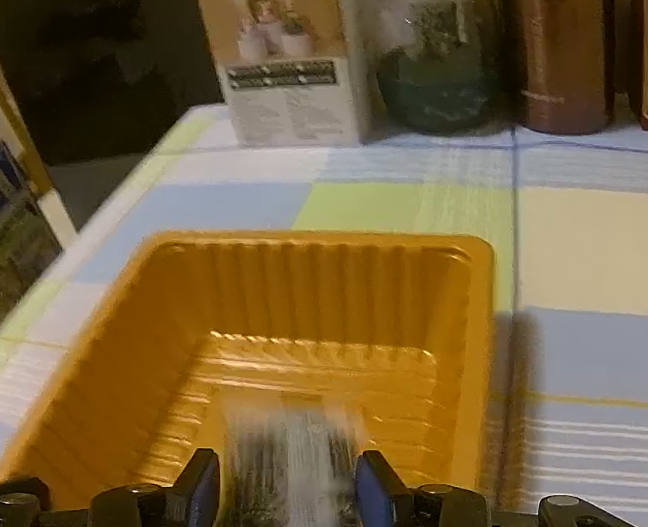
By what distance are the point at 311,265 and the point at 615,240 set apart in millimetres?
228

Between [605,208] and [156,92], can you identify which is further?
[156,92]

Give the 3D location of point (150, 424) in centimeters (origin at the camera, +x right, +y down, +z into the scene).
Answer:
(-10.1, 9.3, 31.9)

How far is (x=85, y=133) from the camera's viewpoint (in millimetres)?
886

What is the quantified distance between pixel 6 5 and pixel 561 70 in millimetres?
793

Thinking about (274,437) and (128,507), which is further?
(274,437)

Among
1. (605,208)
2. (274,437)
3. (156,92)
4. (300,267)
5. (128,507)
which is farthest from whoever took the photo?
(156,92)

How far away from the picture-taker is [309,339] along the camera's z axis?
14.16 inches

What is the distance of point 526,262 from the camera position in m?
0.389

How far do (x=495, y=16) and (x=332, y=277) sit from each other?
1.118ft

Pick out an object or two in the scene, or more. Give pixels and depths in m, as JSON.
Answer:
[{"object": "blurred packet", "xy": [291, 471], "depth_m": 0.135}]

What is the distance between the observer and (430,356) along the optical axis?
336mm

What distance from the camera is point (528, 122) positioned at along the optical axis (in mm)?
536

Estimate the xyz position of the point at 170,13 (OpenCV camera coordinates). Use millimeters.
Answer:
(-218, -373, 777)

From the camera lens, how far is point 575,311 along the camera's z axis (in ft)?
1.124

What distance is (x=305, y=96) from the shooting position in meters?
0.542

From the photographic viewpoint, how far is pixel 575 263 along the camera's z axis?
1.237 feet

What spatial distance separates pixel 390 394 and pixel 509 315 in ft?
0.313
